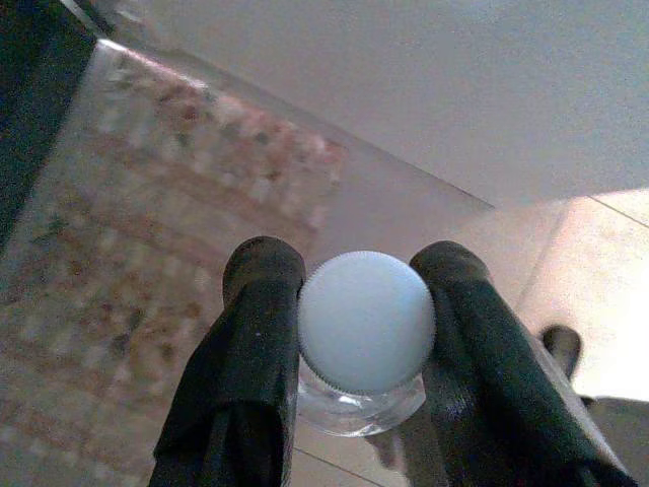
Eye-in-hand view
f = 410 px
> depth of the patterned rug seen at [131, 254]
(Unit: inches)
24.9 in.
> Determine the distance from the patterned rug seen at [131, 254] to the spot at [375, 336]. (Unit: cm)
63.4 cm.
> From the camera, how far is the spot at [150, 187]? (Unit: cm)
62.8 cm.
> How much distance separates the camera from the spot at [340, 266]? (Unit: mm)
84 mm.
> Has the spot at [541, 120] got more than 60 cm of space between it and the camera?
No.
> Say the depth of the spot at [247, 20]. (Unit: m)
0.406 m.
